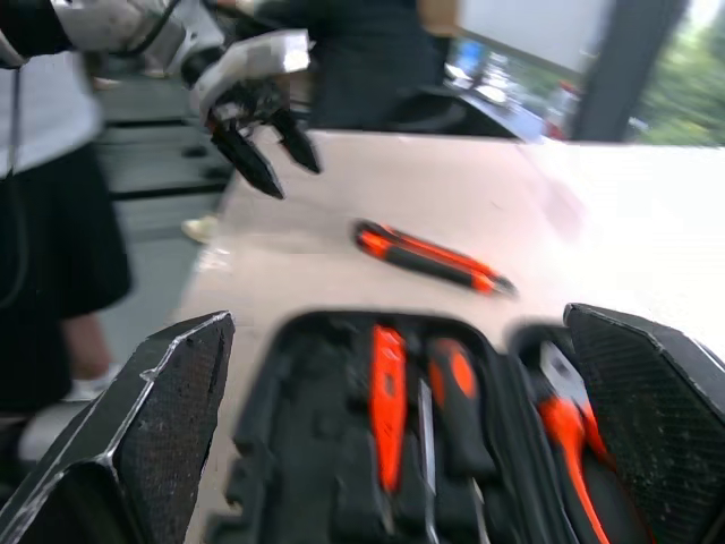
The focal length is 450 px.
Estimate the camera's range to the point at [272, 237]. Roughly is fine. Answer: ~17 in
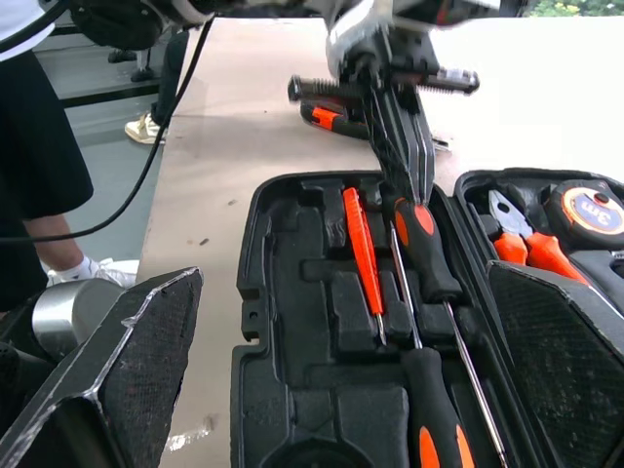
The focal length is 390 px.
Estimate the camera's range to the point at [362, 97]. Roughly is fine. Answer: ~10 in
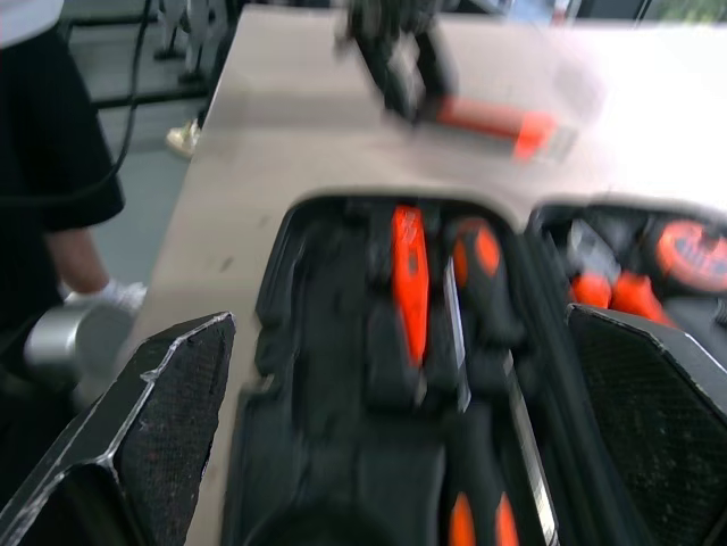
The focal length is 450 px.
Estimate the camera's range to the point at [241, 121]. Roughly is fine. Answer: ~15 in
